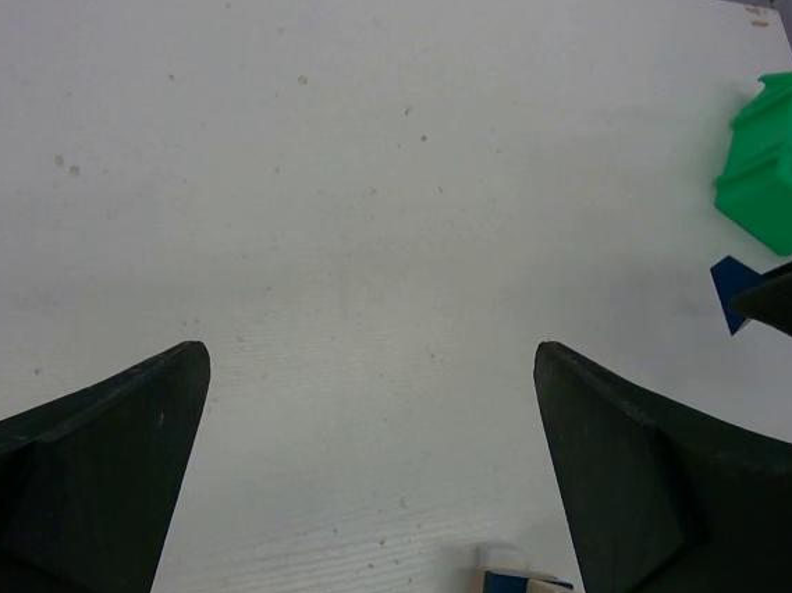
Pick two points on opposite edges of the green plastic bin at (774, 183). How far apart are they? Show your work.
Actual size: about 18.9 cm
Edge pixels: (773, 74), (773, 249)
Size in pixels = 249 - 74 = 175 px
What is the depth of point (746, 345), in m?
0.53
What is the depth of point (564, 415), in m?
0.13
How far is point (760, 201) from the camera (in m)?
0.53
